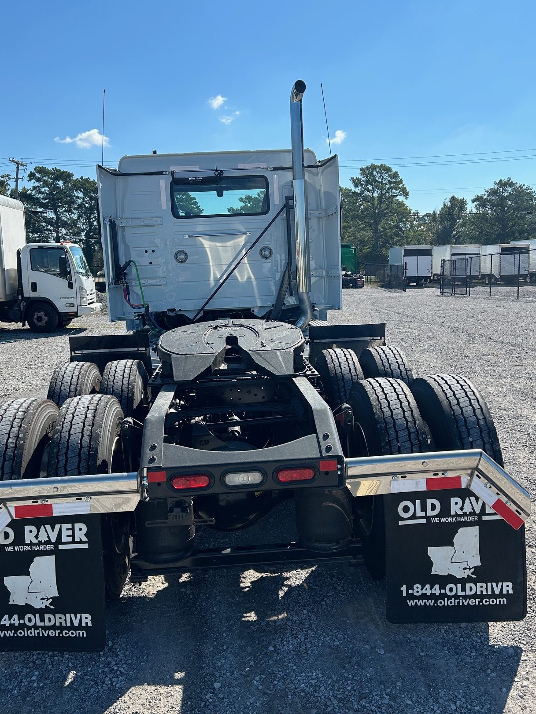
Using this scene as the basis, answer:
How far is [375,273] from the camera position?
1960 inches

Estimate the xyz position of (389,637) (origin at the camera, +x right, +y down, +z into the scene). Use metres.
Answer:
(0.63, 1.46, 2.93)

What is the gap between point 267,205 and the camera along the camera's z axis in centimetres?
604

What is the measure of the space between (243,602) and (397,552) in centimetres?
109

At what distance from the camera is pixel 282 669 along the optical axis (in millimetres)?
2711

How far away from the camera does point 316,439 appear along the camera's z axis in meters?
2.70

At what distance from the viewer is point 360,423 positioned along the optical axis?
333 cm

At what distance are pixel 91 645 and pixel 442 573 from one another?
5.52 feet

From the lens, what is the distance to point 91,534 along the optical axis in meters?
2.57

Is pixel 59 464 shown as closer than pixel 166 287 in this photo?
Yes

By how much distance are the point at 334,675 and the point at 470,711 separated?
0.60m

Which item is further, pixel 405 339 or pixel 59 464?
pixel 405 339

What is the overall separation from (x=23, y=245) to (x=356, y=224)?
199 feet

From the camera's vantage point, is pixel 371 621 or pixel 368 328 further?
pixel 368 328

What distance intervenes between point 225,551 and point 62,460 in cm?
100

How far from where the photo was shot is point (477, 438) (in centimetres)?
319

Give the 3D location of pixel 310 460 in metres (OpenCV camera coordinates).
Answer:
(0.20, 0.48, 2.59)

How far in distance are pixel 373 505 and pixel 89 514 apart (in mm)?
1499

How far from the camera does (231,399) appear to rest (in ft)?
12.4

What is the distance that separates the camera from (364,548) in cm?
323

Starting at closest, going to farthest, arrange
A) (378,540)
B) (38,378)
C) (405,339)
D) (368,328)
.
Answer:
(378,540)
(368,328)
(38,378)
(405,339)

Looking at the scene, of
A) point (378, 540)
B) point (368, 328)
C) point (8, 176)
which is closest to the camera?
point (378, 540)

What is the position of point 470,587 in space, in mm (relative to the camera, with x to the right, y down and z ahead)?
(970, 1108, 2716)
